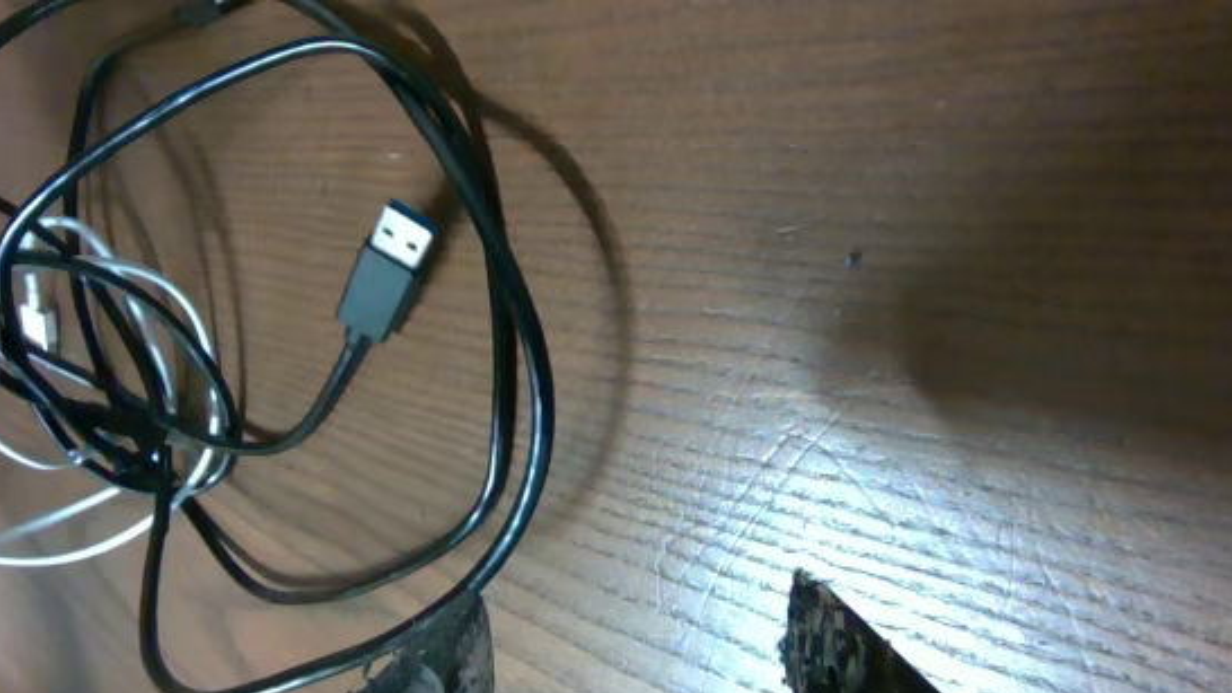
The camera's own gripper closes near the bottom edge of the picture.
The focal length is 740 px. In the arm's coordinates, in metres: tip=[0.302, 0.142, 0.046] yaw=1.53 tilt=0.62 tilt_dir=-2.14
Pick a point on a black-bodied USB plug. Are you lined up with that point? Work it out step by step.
Black-bodied USB plug: at (384, 285)
Where the gripper would land if it went straight down: (775, 550)
Gap right in the picture ≈ -0.093 m
Gap up in the picture ≈ 0.052 m
Picture right, in the arm's axes = (cos(yaw), sin(yaw)) = (cos(1.53), sin(1.53)) = (0.041, 0.999)
Picture up, in the arm's axes = (-sin(yaw), cos(yaw)) = (-0.999, 0.041)
Move = gap right × picture right + gap up × picture up = -0.093 × (0.041, 0.999) + 0.052 × (-0.999, 0.041) = (-0.056, -0.091) m
Goal = tip + move = (0.302, 0.142) + (-0.056, -0.091) = (0.246, 0.051) m
Distance to move = √((-0.056)² + (-0.091)²) = 0.107 m
Lined up (within 0.02 m)? 0.107 ≥ 0.02, so no
